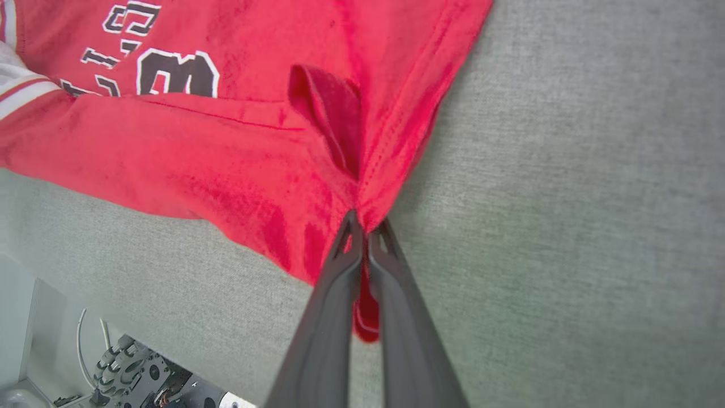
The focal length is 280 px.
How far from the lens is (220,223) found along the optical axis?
154 millimetres

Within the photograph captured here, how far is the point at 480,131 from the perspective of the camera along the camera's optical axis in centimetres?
11.5

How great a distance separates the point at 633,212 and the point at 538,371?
0.236 feet

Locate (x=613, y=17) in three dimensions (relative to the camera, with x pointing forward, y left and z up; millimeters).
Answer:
(102, -99, 72)

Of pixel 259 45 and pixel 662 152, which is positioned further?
pixel 259 45

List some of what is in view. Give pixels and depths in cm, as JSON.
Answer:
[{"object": "garment", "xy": [226, 158], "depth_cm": 15.6}]

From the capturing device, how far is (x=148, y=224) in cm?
18.0

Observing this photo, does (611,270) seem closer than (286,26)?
Yes

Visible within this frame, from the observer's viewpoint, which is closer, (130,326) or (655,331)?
(655,331)

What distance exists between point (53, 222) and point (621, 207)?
1.250ft

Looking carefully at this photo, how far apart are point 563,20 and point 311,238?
0.471 ft

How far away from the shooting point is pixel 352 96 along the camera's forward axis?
5.12 inches

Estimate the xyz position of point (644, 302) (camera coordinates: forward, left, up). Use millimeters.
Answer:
(96, -105, -38)

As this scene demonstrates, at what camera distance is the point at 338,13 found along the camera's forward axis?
0.136m

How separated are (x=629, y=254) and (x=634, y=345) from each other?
0.035 metres

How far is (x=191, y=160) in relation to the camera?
0.164 meters

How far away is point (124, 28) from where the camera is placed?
0.193 metres

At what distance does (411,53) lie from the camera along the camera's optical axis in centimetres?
12.4
